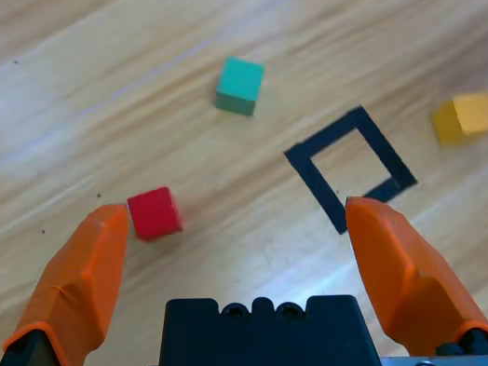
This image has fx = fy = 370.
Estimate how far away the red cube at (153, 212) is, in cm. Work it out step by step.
Actual span ~ 4.3 cm
Edge pixels: (147, 191), (161, 236)
Span in pixels = sqrt((161 - 147)**2 + (236 - 191)**2) = 47 px
Depth = focal length * actual span / span in pixels = 370 * 4.3 / 47 = 33.9 cm
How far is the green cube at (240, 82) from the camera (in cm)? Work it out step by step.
Actual span ~ 5.3 cm
Edge pixels: (232, 112), (246, 62)
Span in pixels = sqrt((246 - 232)**2 + (112 - 62)**2) = 52 px
Depth = focal length * actual span / span in pixels = 370 * 5.3 / 52 = 37.7 cm
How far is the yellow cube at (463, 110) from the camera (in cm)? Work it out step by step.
Actual span ~ 4.2 cm
Edge pixels: (458, 96), (473, 136)
Span in pixels = sqrt((473 - 458)**2 + (136 - 96)**2) = 43 px
Depth = focal length * actual span / span in pixels = 370 * 4.2 / 43 = 36.1 cm
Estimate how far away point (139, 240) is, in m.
0.373
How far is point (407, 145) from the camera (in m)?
0.388
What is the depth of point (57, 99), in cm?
40.3
